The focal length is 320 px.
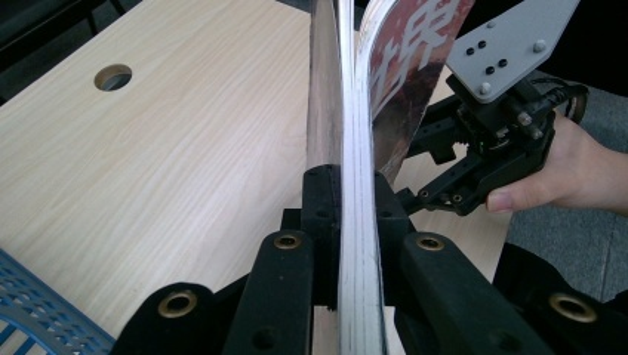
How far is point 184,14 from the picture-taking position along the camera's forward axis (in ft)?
1.623

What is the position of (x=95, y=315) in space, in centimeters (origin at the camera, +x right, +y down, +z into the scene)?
(-20.1, 12.7, 29.3)

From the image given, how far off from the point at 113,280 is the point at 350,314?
0.324 metres

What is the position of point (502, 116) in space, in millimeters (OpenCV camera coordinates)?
(120, -39, 203)

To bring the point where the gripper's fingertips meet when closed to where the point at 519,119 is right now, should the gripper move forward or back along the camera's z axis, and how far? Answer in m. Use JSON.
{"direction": "forward", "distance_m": 0.082}

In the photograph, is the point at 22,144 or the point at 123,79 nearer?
the point at 22,144

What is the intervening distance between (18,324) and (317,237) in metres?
0.255

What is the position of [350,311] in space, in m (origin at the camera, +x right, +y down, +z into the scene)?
(0.007, 0.026, 0.064)

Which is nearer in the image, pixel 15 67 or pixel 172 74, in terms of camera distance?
pixel 172 74

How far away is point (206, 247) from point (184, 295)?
10.93 inches

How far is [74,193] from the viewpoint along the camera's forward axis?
1.151 ft

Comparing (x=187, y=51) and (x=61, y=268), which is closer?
(x=61, y=268)

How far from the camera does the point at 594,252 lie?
0.966 metres

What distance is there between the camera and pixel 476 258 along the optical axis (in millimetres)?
321

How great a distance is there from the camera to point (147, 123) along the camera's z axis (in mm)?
396

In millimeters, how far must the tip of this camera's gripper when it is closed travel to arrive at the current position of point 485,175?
143

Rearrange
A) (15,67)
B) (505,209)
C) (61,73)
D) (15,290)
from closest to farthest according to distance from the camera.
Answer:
1. (505,209)
2. (15,290)
3. (61,73)
4. (15,67)

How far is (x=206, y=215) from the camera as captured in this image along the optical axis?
34.0 cm

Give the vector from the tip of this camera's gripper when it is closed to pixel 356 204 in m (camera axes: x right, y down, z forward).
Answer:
(0.000, -0.001, -0.038)

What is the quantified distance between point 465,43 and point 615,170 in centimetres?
15.1

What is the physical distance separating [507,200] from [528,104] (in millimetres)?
63

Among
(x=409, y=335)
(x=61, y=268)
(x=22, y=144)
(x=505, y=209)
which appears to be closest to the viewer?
(x=409, y=335)

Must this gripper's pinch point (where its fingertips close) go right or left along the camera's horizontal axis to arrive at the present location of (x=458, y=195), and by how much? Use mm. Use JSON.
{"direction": "right", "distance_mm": 89}

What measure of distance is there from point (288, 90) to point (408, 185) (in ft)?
0.643

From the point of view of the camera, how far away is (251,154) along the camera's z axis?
376 mm

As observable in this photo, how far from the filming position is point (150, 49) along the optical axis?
457 millimetres

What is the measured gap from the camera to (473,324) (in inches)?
2.02
